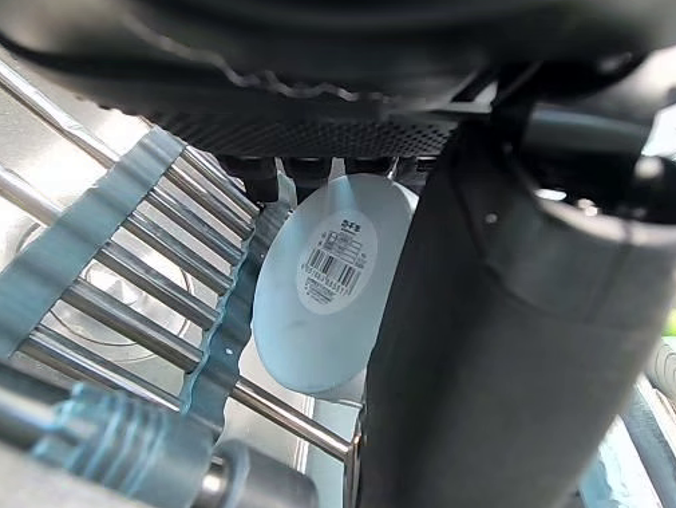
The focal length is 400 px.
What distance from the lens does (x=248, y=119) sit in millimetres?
69

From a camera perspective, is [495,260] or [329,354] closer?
[495,260]

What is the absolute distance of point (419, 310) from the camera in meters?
0.06

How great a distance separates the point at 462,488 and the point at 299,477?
0.03 m

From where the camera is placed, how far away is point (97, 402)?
0.07 m

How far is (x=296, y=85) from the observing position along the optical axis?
2.09 inches

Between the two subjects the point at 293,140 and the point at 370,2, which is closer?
the point at 370,2

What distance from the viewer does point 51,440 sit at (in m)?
0.07

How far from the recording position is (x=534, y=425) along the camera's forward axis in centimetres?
5.4

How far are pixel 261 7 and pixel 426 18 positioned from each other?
0.056ft

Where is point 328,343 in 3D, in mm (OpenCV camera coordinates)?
(-2, 25, 109)

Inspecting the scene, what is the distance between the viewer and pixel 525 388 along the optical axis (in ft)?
0.17

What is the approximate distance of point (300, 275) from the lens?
0.411ft

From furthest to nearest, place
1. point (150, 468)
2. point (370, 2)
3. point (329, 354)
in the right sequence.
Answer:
point (329, 354) > point (150, 468) > point (370, 2)

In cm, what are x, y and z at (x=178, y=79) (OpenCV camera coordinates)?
(-2.1, -2.3, 5.3)

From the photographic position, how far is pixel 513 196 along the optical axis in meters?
0.05

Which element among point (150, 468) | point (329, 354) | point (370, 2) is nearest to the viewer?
point (370, 2)

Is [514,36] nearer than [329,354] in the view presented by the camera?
Yes

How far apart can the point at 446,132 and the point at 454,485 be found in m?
0.06

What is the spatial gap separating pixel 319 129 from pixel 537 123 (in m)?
0.04

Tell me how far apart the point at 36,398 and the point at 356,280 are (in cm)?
7.3

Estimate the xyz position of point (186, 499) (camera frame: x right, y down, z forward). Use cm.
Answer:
(-2.5, 4.1, 6.6)
